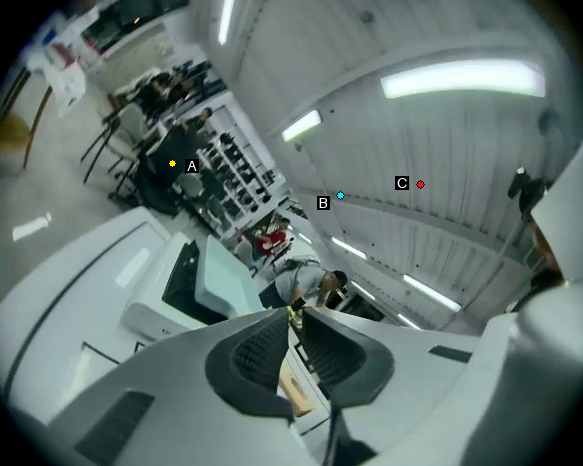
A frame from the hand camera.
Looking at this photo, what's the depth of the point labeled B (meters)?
About 3.13 m

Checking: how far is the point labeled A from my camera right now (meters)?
About 1.38 m

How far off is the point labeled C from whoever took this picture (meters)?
About 1.46 m

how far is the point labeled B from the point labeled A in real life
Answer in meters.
About 3.11 m

